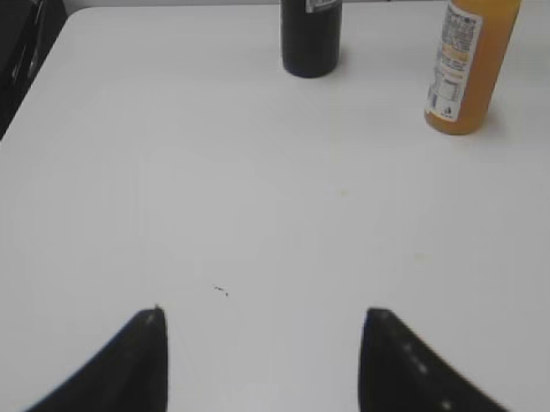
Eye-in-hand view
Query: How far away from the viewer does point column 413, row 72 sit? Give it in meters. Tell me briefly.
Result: The distance between the lens and point column 413, row 72 is 0.580 meters.
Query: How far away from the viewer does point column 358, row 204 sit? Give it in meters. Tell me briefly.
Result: The distance between the lens and point column 358, row 204 is 0.462 meters.
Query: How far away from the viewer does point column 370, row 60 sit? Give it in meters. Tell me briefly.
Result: The distance between the lens and point column 370, row 60 is 0.598 meters.
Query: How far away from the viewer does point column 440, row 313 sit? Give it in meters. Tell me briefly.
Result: The distance between the lens and point column 440, row 313 is 0.393 meters.
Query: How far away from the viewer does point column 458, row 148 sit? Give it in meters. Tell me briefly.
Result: The distance between the lens and point column 458, row 148 is 0.503 meters.
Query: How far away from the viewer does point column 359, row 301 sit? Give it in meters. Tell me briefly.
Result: The distance between the lens and point column 359, row 301 is 0.401 meters.
